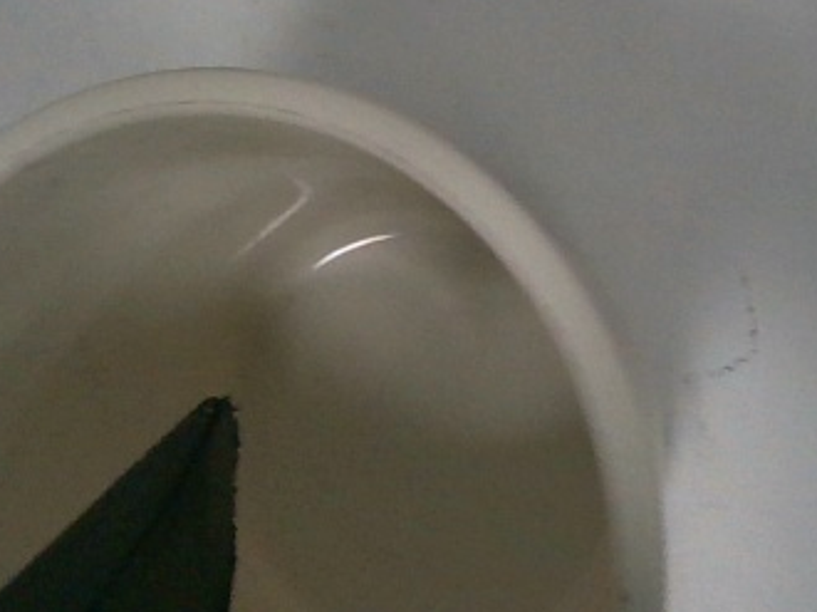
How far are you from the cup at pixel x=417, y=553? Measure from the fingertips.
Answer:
0.084 m
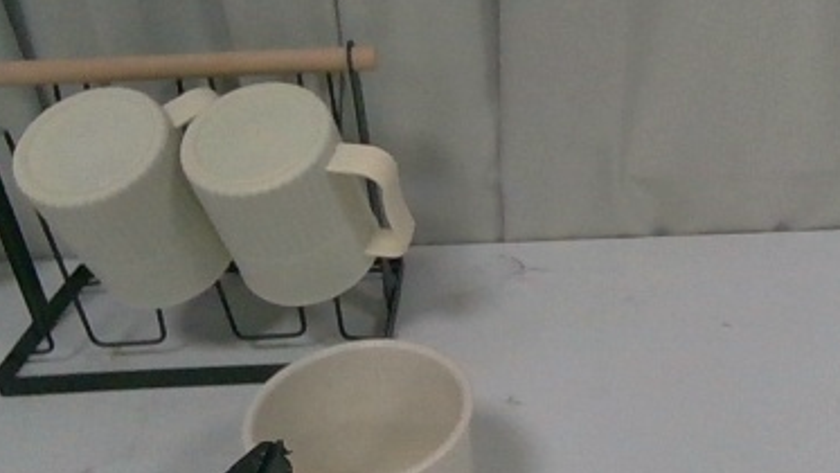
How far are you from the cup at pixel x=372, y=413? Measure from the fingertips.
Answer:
0.343 m
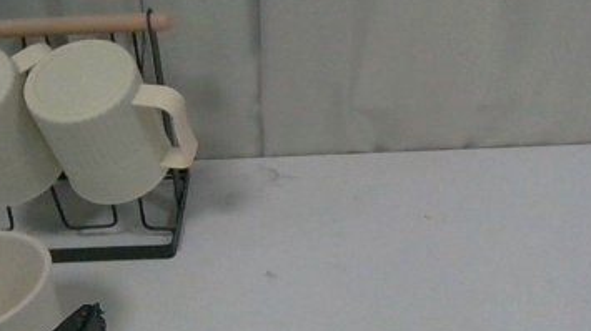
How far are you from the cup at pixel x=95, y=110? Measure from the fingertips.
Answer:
0.352 m
